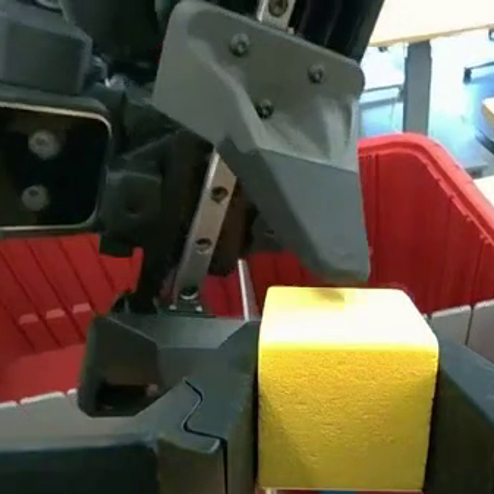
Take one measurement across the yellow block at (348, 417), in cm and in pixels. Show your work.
Physical span ≈ 4.0 cm
Edge pixels: (348, 288), (348, 491)
Apparent span = 491 − 288 = 203 px
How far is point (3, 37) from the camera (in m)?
0.139
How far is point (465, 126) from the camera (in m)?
2.768
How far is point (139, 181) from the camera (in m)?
0.169
